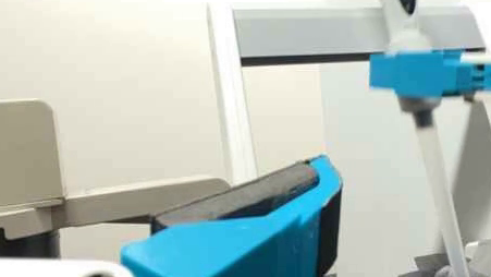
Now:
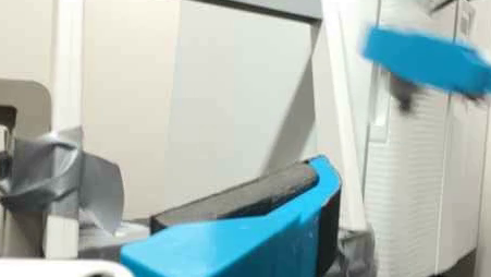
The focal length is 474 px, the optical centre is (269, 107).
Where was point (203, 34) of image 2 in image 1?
[347, 85]
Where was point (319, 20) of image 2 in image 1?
[482, 48]
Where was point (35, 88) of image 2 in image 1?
[217, 185]
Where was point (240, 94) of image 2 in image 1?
[400, 141]
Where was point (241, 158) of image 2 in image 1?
[415, 211]
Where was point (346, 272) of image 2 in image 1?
out of view
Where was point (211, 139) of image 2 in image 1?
[377, 192]
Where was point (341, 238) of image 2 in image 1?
out of view
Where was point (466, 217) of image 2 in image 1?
out of view
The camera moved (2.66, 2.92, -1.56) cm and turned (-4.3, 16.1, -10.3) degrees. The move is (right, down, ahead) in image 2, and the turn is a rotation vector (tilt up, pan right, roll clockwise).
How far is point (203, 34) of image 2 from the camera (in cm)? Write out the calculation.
Match in image 1: (347, 85)
Lens distortion: small
With the camera's turn undone = (347, 85) rotated by (4.3, -16.1, 10.3) degrees = (219, 52)
Shift in y = 52 - 34 = 18 px
Pixels from centre = 52 - 107 = -55 px
Depth = (focal length · move down - pixels from centre · move ahead) / shift = (474 · 2.92 - (-55) · (-1.56)) / 18 = (1384.08 - 85.8) / 18 = 1298.28 / 18 = 72.1 cm
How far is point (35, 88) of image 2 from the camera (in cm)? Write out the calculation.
Match in image 1: (217, 185)
Lens distortion: small
With the camera's turn undone = (217, 185) rotated by (4.3, -16.1, 10.3) degrees = (65, 130)
Shift in y = 130 - 88 = 42 px
Pixels from centre = 130 - 107 = 23 px
Depth = (focal length · move down - pixels from centre · move ahead) / shift = (474 · 2.92 - 23 · (-1.56)) / 42 = (1384.08 - (-35.88)) / 42 = 1419.96 / 42 = 33.8 cm
